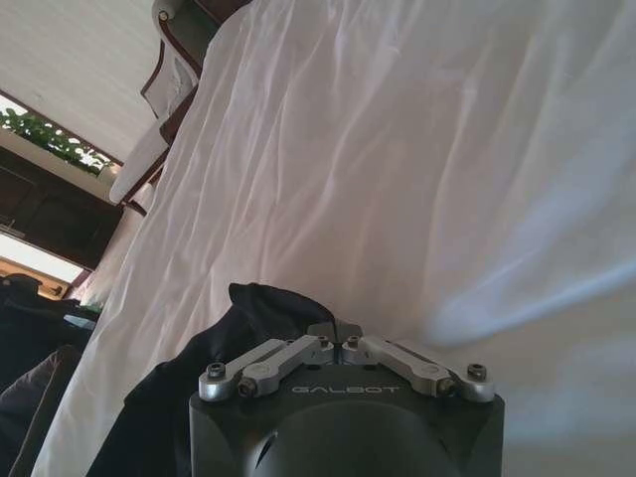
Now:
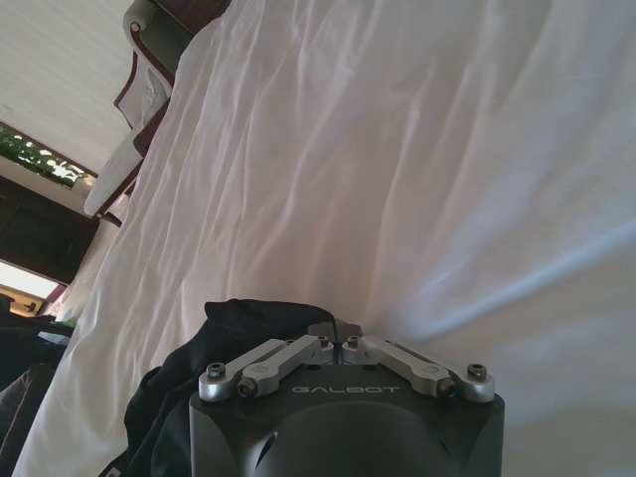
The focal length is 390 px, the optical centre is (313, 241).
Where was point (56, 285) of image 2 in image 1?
[81, 270]
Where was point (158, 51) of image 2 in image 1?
[185, 41]
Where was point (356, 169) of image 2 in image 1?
[403, 152]
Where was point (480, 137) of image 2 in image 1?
[551, 115]
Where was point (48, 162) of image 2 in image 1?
[76, 150]
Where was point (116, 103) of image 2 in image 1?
[143, 93]
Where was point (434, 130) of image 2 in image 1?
[495, 109]
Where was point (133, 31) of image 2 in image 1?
[161, 20]
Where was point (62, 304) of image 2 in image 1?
[86, 289]
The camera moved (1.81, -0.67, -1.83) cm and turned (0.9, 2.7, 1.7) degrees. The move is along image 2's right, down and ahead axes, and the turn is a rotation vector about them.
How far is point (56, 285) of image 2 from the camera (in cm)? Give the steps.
In image 1: (81, 270)
Lens distortion: small
With the camera's turn undone = (81, 270) rotated by (-0.9, -2.7, -1.7) degrees = (56, 284)
Parallax in y = 284 - 285 = -1 px, too small to triangulate
Estimated depth: about 403.3 cm
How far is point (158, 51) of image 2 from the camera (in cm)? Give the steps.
In image 1: (185, 41)
Lens distortion: small
With the camera's turn undone = (185, 41) rotated by (-0.9, -2.7, -1.7) degrees = (160, 50)
Parallax in x = 160 - 158 = 2 px, too small to triangulate
Estimated depth: about 254.1 cm
